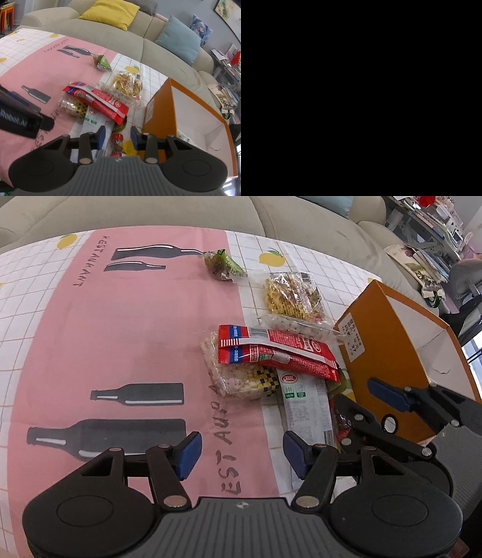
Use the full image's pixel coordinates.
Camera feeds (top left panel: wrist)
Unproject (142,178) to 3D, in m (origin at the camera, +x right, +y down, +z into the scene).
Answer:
(0.011, 0.035, 0.042)

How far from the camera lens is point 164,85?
24.8 centimetres

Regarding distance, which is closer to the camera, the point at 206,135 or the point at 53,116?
the point at 53,116

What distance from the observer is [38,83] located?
241 millimetres

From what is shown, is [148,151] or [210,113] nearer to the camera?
[148,151]

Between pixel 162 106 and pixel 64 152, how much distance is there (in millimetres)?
195

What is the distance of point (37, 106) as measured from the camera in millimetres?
203

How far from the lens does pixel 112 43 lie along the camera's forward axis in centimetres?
56.6

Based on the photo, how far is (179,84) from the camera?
0.244 m

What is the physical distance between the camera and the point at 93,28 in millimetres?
640

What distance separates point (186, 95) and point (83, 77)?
0.290 metres

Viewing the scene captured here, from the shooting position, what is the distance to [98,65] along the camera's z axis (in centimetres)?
33.9

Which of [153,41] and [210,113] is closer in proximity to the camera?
[210,113]

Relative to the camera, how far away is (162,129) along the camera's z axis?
17.3cm

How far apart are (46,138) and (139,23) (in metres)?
1.213

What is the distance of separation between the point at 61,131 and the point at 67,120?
0.029m

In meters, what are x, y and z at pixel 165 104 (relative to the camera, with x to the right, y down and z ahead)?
(0.090, 0.006, 0.205)
